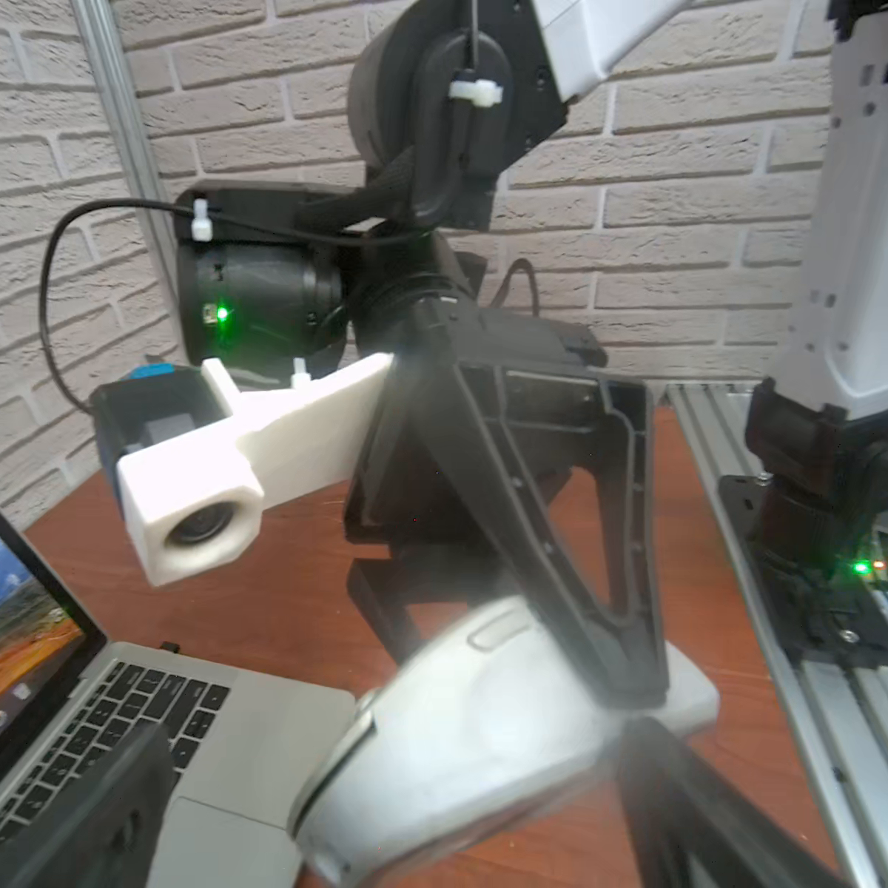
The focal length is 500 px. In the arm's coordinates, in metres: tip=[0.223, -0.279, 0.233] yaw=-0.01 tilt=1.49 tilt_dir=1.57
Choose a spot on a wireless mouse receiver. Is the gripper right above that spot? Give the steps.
Wireless mouse receiver: pixel (169, 648)
Where the gripper would land: below the image
Error right in the image: about -0.207 m
Error up in the image: about 0.209 m
Image right, in the arm's axes = (cos(yaw), sin(yaw)) = (cos(-0.01), sin(-0.01)) = (1.000, -0.010)
Image up, in the arm's axes = (-sin(yaw), cos(yaw)) = (0.010, 1.000)
Move = error right * image right + error up * image up = -0.207 * (1.000, -0.010) + 0.209 * (0.010, 1.000) = (-0.205, 0.211) m
Target = tip + move = (0.223, -0.279) + (-0.205, 0.211) = (0.018, -0.068) m
Length of the move = sqrt((-0.205)^2 + 0.211^2) = 0.294 m
Lined up (within 0.02 m)? 0.294 >= 0.02, so no
